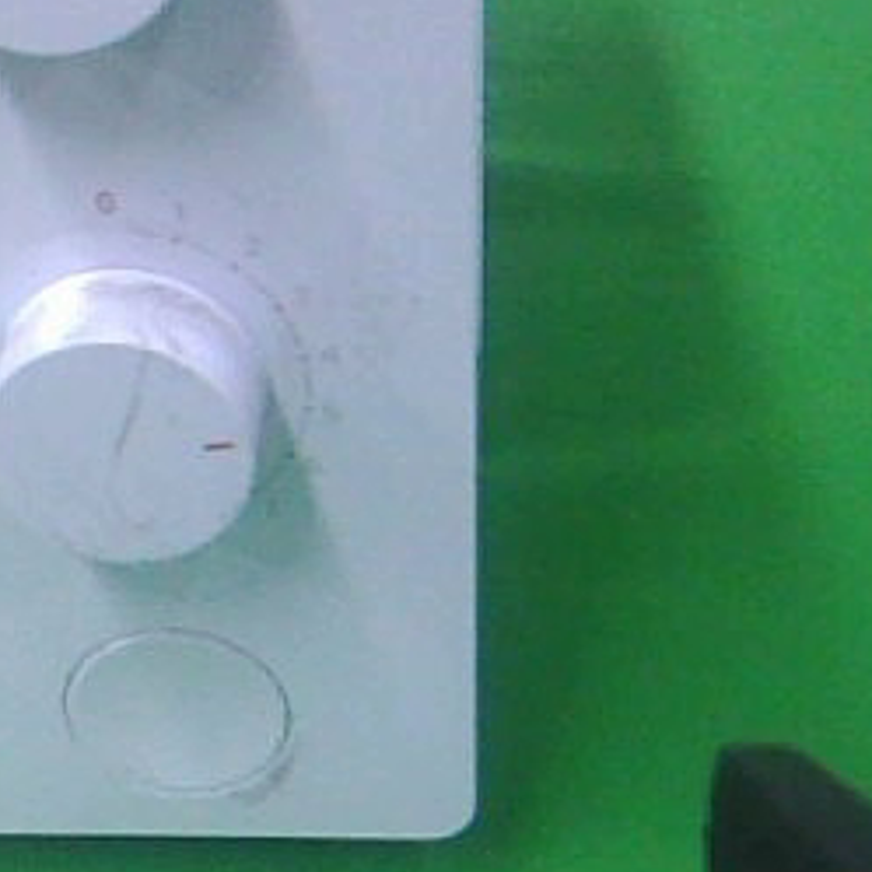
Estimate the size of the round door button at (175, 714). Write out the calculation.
Actual size ~ 3.5 cm
Endpoints: (68, 714), (292, 714)
Size in pixels = 292 - 68 = 224 px
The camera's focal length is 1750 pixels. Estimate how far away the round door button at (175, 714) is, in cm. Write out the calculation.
Distance from the camera = focal length * actual size / size in pixels = 1750 * 3.5 / 224 = 27.3 cm
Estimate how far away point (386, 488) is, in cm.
24.5
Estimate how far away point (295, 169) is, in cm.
21.8
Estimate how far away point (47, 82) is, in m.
0.21
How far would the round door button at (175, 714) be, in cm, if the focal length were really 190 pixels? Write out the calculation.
Distance from the camera = focal length * actual size / size in pixels = 190 * 3.5 / 224 = 3.0 cm
